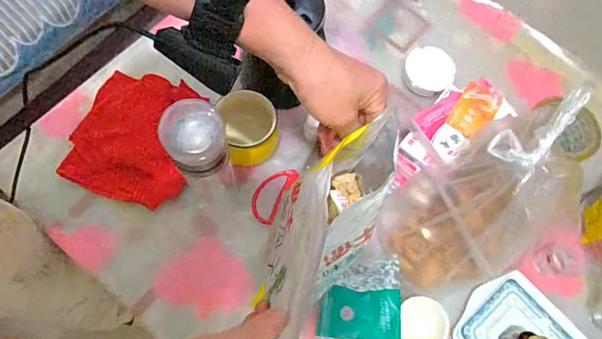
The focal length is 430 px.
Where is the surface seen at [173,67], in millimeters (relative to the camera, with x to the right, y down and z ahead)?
(-200, -160, 679)

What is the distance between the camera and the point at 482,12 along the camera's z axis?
0.788 m

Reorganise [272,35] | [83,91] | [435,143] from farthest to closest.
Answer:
1. [83,91]
2. [435,143]
3. [272,35]

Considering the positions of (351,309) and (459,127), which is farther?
(459,127)

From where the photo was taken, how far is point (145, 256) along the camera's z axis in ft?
2.009

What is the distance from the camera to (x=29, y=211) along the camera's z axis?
2.019 ft

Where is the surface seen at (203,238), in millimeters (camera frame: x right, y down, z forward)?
(-141, 100, 625)

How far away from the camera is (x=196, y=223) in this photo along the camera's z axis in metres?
0.631

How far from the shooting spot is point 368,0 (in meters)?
0.801

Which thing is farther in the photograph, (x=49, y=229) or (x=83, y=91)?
(x=83, y=91)

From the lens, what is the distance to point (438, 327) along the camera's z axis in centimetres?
54.2

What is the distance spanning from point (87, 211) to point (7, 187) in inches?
5.04

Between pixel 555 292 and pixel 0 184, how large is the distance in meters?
0.811

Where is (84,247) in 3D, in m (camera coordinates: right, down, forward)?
(-0.306, 0.109, 0.608)

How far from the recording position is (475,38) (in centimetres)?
78.1

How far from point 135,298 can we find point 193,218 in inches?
5.27

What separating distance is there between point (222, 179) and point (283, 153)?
101mm

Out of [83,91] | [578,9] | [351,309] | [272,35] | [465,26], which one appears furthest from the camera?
[578,9]

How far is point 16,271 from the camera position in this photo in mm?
571

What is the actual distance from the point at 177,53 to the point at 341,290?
344 mm

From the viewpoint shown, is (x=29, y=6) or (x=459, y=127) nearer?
(x=459, y=127)

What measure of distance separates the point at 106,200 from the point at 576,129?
69.3 cm

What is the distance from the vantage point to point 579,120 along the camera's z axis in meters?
0.634
